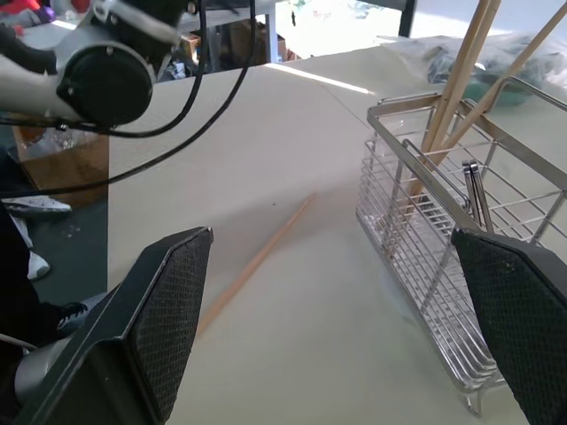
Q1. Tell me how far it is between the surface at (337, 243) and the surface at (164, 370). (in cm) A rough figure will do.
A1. 31 cm

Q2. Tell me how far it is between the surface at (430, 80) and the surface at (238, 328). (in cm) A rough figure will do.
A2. 51 cm

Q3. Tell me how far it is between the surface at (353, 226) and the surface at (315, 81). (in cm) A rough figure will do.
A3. 41 cm

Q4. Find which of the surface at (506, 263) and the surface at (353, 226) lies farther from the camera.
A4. The surface at (353, 226)

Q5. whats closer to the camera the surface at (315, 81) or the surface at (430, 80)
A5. The surface at (430, 80)

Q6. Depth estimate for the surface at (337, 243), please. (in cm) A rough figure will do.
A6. 37 cm

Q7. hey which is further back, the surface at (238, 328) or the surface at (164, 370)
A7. The surface at (238, 328)

